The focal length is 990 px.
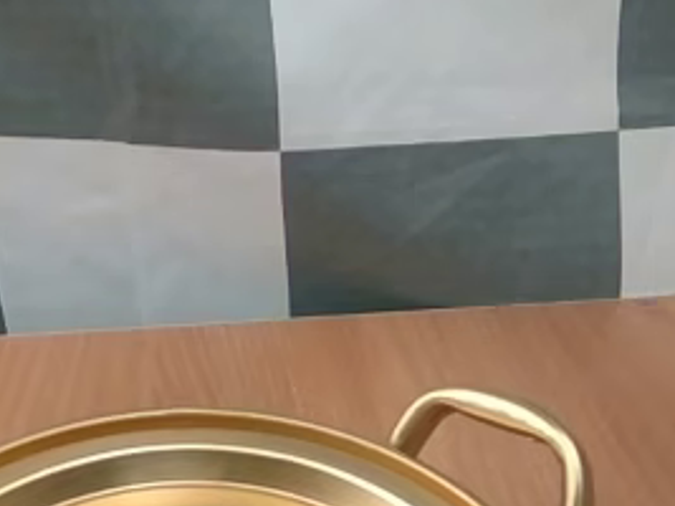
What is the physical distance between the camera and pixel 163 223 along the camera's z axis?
470 millimetres

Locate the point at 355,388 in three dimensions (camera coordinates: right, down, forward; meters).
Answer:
(0.007, 0.057, 0.414)

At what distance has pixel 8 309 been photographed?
505 mm

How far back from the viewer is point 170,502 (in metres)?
0.24

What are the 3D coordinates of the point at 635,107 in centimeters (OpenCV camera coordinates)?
(13.4, -6.5, 46.6)

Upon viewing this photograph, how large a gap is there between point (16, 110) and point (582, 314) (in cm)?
28.0

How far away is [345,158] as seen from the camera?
17.95 inches

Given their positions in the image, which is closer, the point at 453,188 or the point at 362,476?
the point at 362,476

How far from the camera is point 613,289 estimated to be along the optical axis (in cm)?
48.1

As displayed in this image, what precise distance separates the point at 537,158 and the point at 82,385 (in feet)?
0.75

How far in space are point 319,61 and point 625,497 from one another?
22.2 centimetres

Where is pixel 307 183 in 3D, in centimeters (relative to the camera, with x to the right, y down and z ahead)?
(-1.5, -3.2, 45.8)

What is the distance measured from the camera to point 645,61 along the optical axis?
0.46 m

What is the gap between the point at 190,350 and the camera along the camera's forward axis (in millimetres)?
442

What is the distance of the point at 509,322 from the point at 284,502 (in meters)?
0.23

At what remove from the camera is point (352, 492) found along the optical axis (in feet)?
0.80

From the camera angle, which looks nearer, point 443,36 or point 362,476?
point 362,476

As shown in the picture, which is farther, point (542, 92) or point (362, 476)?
point (542, 92)

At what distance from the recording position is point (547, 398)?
40.7cm

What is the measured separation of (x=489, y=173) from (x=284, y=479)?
24.9cm

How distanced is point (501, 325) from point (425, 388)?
6.3cm
